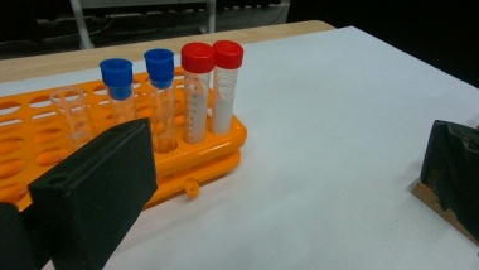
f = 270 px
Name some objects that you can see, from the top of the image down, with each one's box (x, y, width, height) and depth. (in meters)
clear glass test tube: [211, 40, 32, 95]; 0.175 m
clear glass test tube: [182, 43, 32, 101]; 0.162 m
blue-capped test tube: [144, 48, 32, 106]; 0.152 m
blue-capped test tube: [100, 58, 36, 67]; 0.145 m

